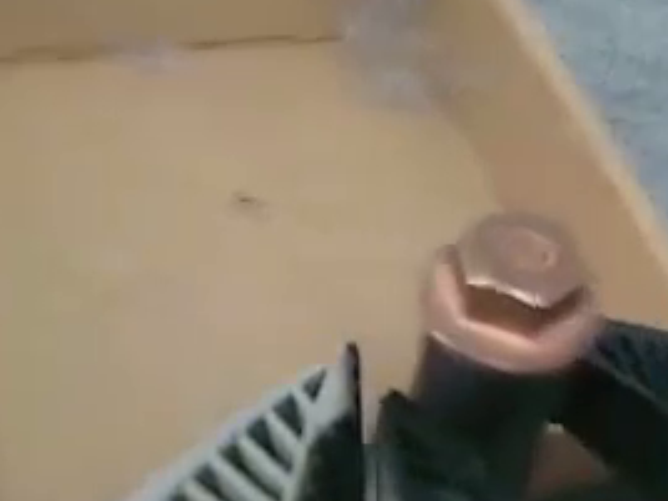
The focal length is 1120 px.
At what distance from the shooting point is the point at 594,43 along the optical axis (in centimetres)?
37.2

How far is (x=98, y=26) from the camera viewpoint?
329 millimetres

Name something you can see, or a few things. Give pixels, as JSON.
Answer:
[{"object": "bolt", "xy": [504, 282]}]

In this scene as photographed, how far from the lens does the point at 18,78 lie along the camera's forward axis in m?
0.33

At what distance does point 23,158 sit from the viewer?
0.31 metres

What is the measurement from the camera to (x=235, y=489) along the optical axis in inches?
4.15
